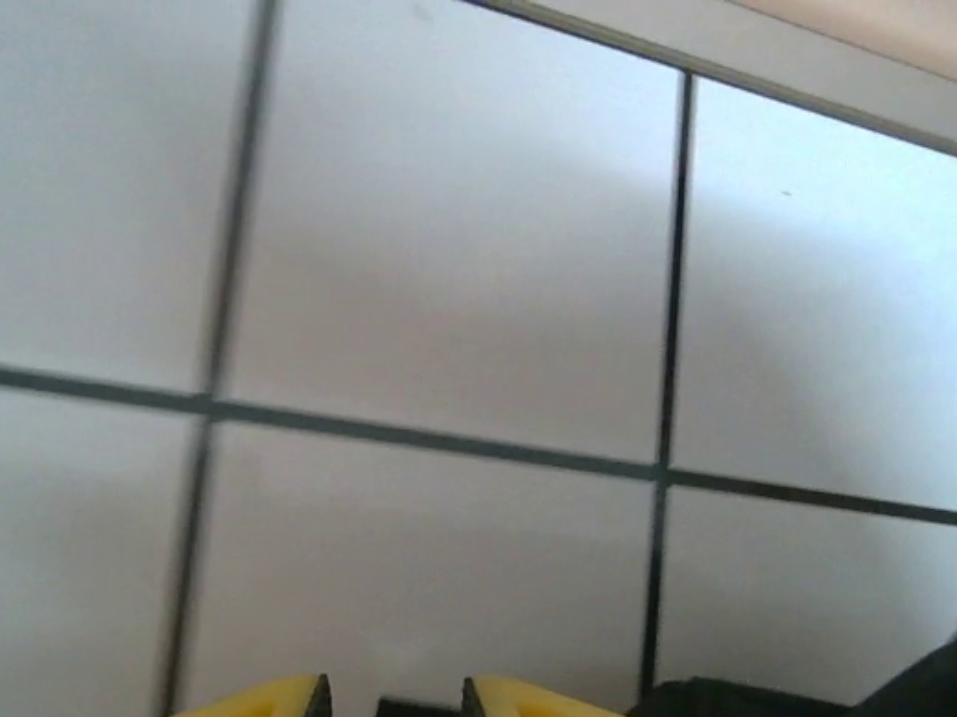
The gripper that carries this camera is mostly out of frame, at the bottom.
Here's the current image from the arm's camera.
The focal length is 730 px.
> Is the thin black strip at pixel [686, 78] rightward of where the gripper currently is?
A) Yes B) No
A)
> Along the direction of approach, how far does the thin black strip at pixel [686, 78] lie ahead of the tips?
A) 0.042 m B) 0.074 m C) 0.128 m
C)
